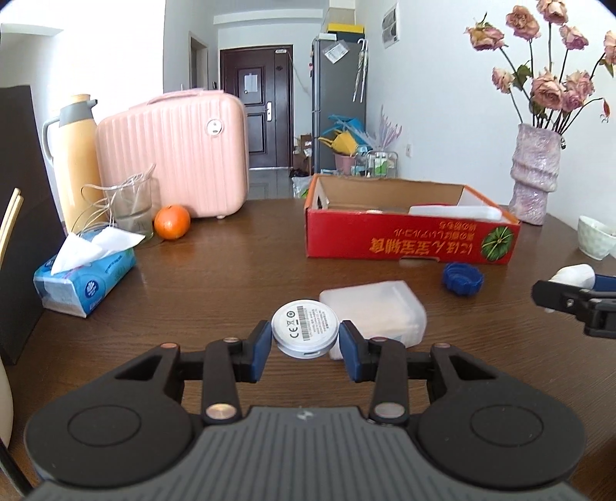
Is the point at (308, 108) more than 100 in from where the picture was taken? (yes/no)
yes
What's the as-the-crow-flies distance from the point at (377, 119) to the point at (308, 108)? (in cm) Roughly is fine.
around 223 cm
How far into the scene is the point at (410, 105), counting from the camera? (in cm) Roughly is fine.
around 167 cm
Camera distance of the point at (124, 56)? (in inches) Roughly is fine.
around 72 in
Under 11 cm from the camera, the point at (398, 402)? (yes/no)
yes
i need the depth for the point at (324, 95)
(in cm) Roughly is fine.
around 266 cm
